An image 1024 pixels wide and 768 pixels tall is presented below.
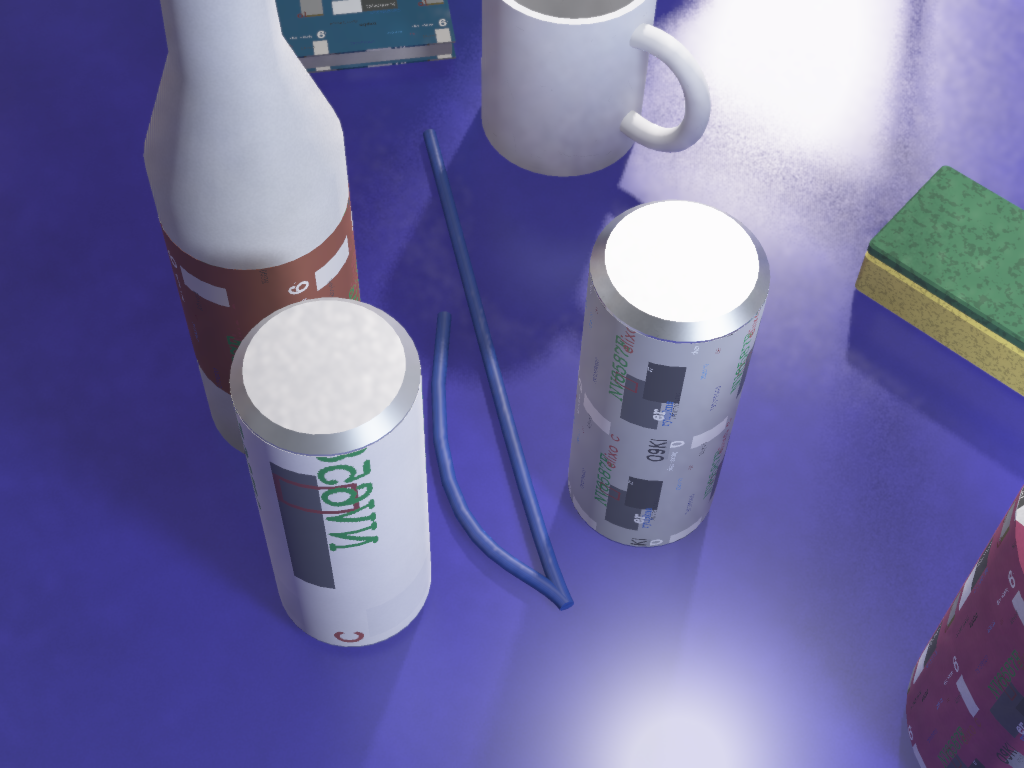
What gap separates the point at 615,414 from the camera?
1.552 ft

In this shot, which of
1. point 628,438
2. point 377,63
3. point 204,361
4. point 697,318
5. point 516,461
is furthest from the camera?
point 377,63

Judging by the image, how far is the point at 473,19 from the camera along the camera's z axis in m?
0.688

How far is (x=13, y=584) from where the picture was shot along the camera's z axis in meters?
0.527

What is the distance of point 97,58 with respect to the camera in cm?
67.0

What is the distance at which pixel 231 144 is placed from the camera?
16.82 inches

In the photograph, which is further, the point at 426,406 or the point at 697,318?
the point at 426,406

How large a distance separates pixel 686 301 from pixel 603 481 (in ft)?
0.314

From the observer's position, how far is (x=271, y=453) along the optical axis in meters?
0.414

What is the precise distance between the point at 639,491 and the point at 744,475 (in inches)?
2.74

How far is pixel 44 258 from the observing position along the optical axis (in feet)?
1.992

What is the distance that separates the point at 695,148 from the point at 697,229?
0.207m

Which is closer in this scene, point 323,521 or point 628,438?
point 323,521

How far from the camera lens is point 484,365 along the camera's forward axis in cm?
57.8

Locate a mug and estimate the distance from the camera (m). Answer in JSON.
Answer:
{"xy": [580, 83], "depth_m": 0.592}

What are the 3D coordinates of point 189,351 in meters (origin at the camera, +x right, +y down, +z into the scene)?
(-0.124, -0.013, 0.583)

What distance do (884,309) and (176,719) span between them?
0.311 m

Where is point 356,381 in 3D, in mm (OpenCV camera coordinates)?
(-43, -1, 416)
